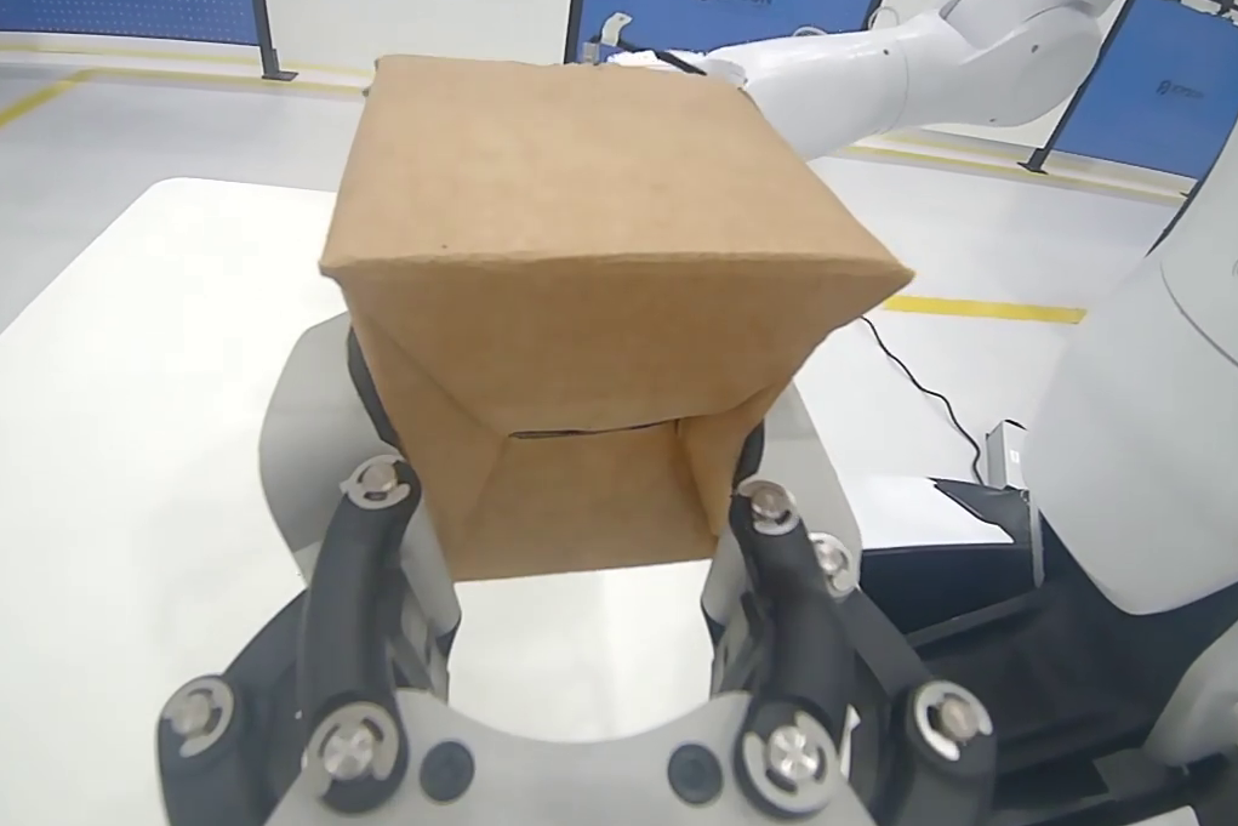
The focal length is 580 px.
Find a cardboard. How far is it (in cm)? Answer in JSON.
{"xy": [587, 274], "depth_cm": 7.3}
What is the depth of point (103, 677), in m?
0.253
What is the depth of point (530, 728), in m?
0.273
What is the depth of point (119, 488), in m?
0.330
